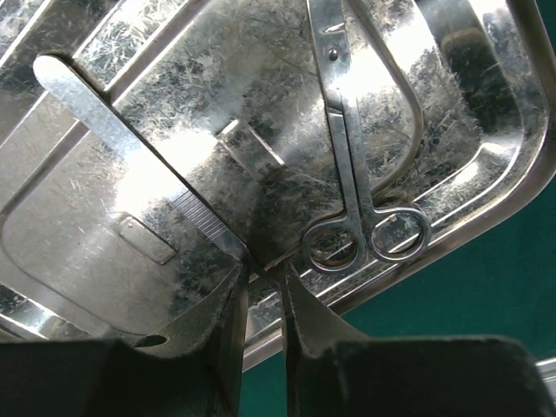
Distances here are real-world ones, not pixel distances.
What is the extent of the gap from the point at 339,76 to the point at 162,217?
0.281 ft

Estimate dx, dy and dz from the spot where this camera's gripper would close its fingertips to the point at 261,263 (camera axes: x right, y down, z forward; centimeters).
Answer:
(-0.1, -0.1, 0.1)

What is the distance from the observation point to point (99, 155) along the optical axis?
123 mm

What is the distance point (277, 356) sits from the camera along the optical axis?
181mm

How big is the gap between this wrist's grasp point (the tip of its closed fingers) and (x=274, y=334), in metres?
0.044

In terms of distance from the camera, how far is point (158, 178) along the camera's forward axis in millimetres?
128

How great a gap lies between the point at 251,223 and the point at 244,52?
0.210 ft

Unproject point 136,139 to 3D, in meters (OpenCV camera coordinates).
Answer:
(-0.052, -0.026, 0.120)

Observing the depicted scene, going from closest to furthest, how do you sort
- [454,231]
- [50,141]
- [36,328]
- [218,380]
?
[218,380] < [50,141] < [454,231] < [36,328]

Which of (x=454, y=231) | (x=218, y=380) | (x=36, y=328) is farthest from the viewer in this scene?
(x=36, y=328)

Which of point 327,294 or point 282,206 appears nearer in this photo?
point 282,206

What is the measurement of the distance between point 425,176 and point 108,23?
0.120m

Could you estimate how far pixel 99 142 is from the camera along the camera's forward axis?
0.394ft

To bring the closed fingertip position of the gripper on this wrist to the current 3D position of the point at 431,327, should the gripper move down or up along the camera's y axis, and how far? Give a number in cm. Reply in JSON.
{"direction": "down", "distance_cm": 3.6}

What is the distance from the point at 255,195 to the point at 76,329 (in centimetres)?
12.0

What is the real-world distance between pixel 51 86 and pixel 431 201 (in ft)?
0.469

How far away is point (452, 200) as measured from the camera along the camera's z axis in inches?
5.33

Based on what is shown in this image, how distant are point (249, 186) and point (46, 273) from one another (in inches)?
4.03

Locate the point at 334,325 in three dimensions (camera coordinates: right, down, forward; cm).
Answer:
(1.2, 2.7, 8.1)

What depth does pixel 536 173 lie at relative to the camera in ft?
0.428

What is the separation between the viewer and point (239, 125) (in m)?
0.118

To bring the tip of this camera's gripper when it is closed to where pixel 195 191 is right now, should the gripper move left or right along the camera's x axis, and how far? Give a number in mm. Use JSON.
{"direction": "left", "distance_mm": 26}

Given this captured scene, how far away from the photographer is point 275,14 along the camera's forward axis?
0.332ft

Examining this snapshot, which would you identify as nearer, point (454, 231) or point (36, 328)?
point (454, 231)

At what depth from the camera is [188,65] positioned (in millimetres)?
108

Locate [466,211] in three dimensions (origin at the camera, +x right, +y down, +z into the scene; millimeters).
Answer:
(75, 0, 138)
